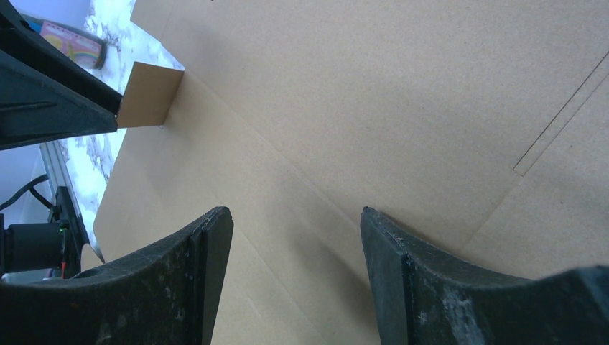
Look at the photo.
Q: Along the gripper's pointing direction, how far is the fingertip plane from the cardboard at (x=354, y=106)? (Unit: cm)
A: Approximately 5.1cm.
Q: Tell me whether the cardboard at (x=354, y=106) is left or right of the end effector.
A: Right.
